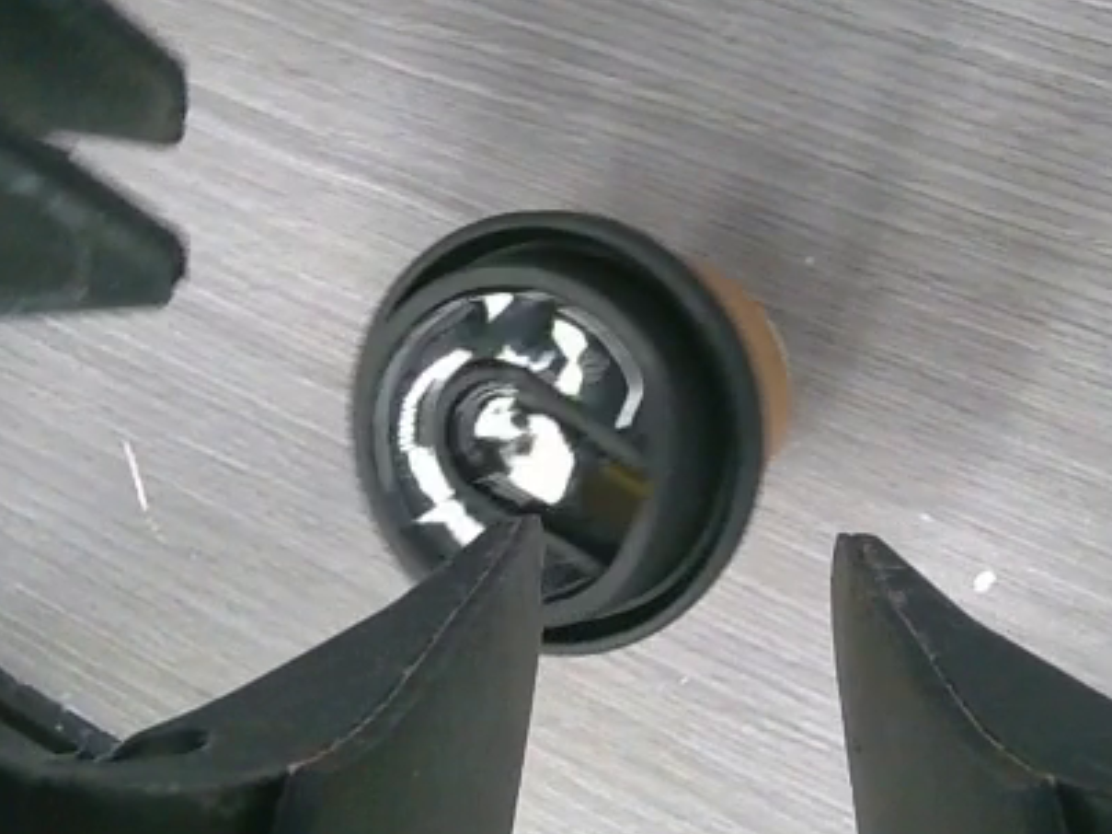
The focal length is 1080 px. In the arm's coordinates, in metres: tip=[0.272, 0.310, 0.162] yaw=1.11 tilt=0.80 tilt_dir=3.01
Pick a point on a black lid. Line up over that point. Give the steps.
Black lid: at (553, 371)
Where the gripper would land: (867, 431)
Gap right in the image: about -0.040 m
Gap up in the image: about 0.022 m
Image right, in the arm's axes = (cos(yaw), sin(yaw)) = (cos(1.11), sin(1.11)) = (0.445, 0.896)
Image up, in the arm's axes = (-sin(yaw), cos(yaw)) = (-0.896, 0.445)
Move = gap right * image right + gap up * image up = -0.040 * (0.445, 0.896) + 0.022 * (-0.896, 0.445) = (-0.038, -0.026) m
Target = tip + move = (0.272, 0.310) + (-0.038, -0.026) = (0.234, 0.284) m
Distance to move = sqrt((-0.038)^2 + (-0.026)^2) = 0.046 m
Lined up before moving (within 0.02 m)? 0.046 >= 0.02, so no
